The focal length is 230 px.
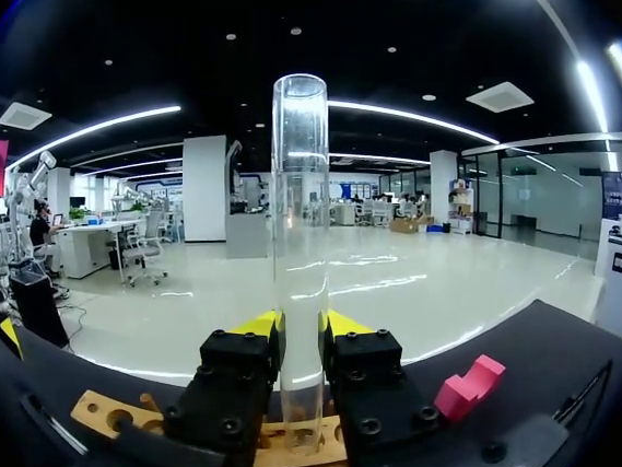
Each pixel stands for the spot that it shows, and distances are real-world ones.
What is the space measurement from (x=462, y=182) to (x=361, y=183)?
9.353 ft

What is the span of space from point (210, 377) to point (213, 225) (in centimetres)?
499.0

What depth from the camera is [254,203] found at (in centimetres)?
530.1

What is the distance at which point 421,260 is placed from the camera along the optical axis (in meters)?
3.458

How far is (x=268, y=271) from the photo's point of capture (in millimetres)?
3128

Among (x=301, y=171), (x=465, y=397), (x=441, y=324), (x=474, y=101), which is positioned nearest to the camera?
(x=301, y=171)

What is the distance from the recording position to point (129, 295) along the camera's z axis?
75.38 inches

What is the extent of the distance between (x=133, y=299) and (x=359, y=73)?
412.4 centimetres

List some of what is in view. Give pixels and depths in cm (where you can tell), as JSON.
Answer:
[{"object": "wooden rack", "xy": [103, 413]}, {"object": "small pink block", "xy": [470, 387], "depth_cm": 15.1}, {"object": "test tube", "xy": [298, 193], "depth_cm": 8.6}]

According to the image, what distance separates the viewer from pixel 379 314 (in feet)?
6.459

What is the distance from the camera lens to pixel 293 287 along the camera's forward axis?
0.089 meters

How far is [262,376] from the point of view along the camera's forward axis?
66 millimetres

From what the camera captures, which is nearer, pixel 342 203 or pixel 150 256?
pixel 150 256

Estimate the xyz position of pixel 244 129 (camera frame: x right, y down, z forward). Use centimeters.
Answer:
(-140.1, -218.4, 438.0)

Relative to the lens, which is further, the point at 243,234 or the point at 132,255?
the point at 243,234

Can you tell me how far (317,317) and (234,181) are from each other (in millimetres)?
5558

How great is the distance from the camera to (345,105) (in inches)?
140.86

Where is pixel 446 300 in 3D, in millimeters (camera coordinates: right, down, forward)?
(1452, 722, 2103)
